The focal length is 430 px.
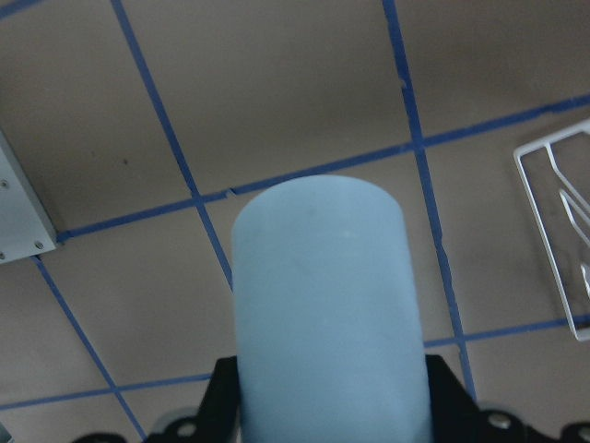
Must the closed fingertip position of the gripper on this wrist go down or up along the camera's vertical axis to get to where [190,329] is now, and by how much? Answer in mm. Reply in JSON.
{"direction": "down", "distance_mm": 83}

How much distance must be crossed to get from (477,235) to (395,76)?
7.20 inches

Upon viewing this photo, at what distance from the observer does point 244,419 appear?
128 millimetres

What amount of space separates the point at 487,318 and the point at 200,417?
0.435 m

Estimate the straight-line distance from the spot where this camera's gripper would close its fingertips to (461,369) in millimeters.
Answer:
412

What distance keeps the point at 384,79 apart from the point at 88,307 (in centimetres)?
46.2

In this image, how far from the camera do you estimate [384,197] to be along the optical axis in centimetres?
15.3

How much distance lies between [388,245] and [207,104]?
13.16 inches

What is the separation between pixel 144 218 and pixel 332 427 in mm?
424

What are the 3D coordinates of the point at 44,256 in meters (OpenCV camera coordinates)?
(-0.321, 0.047, 0.533)

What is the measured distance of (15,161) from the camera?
1.575 ft

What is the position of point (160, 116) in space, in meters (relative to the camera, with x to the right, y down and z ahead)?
(-0.144, -0.105, 0.440)

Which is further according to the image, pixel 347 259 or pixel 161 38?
pixel 161 38

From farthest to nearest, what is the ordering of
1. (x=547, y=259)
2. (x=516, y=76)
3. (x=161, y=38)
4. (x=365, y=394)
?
(x=547, y=259) → (x=161, y=38) → (x=516, y=76) → (x=365, y=394)

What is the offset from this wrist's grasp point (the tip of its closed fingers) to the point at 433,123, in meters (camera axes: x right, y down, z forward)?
(0.115, -0.150, 0.242)

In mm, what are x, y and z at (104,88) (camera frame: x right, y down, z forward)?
(-201, -134, 436)

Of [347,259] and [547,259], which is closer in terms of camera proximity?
[347,259]

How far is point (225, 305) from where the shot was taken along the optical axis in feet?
1.715

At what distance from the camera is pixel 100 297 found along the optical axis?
54.8 centimetres

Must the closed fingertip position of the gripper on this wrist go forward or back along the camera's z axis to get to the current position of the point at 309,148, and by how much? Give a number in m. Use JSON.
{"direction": "forward", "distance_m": 0.270}

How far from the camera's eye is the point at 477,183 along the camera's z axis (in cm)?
41.8

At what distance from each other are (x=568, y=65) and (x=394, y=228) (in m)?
0.324

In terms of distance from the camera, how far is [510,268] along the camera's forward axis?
17.62 inches

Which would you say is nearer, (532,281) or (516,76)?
(516,76)

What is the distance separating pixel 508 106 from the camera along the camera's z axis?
1.267ft

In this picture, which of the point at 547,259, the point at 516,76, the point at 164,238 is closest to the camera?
the point at 516,76

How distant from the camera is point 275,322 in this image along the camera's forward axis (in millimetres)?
129
